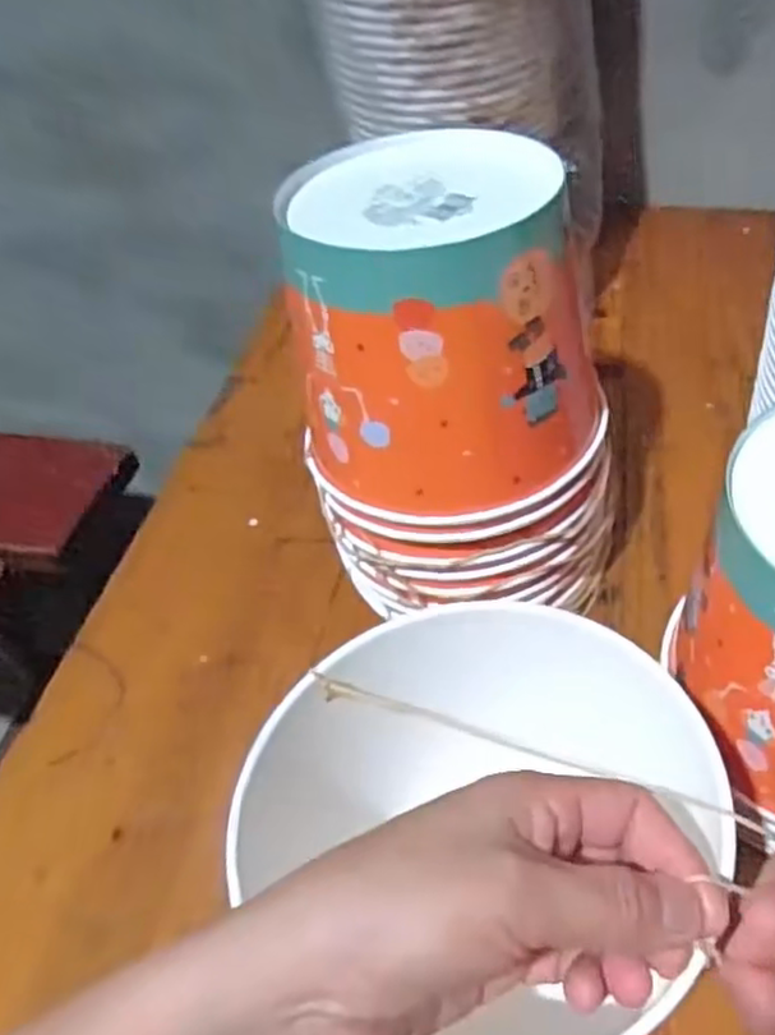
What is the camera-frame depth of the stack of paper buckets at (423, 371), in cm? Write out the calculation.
Edge pixels: (419, 131), (478, 599)
Physical size across the line of sight ≈ 25.6 cm
Apparent size = √((478 − 419)² + (599 − 131)²) = 472 px
Focal length ≈ 840 px
Depth = focal length × physical size / apparent size = 840 × 25.6 / 472 = 45.6 cm
